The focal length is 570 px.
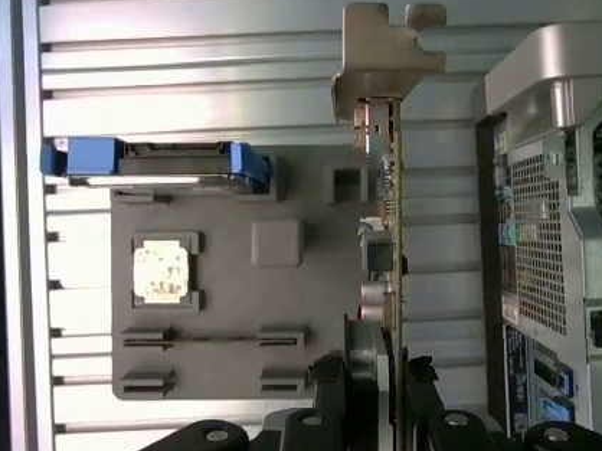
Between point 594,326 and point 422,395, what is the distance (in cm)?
21.7

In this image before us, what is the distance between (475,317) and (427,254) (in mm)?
67

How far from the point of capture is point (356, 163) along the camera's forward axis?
0.47 metres

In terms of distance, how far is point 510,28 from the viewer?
46.3 centimetres

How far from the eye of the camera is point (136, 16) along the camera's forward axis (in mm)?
487

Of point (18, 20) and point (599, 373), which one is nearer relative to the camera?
point (599, 373)

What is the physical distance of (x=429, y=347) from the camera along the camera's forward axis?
47.1cm

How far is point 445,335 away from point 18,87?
16.46 inches

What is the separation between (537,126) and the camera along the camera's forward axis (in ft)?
1.13

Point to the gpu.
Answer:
(391, 216)

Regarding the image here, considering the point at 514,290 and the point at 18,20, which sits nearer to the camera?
the point at 514,290

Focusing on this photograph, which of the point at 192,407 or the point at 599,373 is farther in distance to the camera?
the point at 192,407

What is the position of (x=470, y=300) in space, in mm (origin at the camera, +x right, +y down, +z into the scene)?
(142, 63, 468)

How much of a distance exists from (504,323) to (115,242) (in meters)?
0.32

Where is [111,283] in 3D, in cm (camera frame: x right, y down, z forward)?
(-15.5, 4.7, 48.1)

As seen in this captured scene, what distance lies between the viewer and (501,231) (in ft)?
1.44

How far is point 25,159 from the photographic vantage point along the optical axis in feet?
1.62

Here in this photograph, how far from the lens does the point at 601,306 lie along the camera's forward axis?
297 mm
